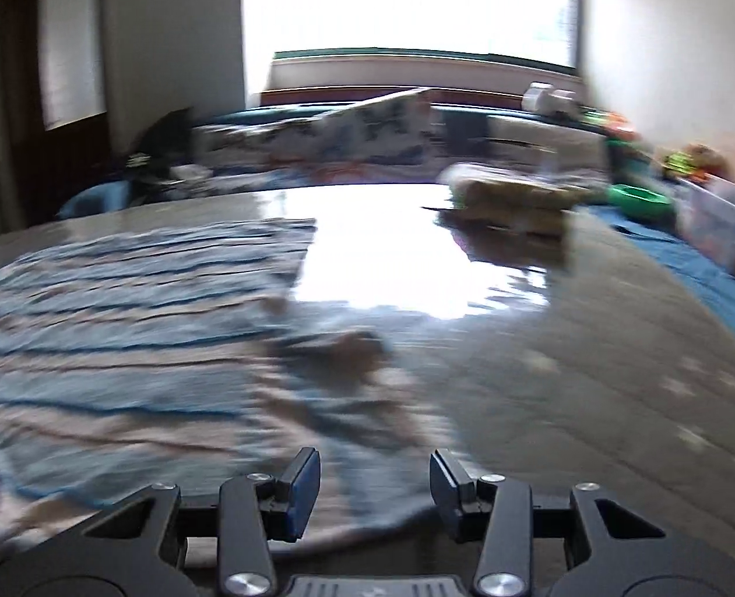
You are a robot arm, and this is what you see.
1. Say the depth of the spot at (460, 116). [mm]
1912 millimeters from the camera.
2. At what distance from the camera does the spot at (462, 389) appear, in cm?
Approximately 23 centimeters.
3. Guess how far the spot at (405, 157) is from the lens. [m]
Approximately 1.87 meters.
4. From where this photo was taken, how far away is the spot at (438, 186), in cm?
Looks like 60 centimeters.
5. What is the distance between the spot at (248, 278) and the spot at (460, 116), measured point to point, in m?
It's about 1.87 meters.
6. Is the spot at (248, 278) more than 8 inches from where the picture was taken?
yes
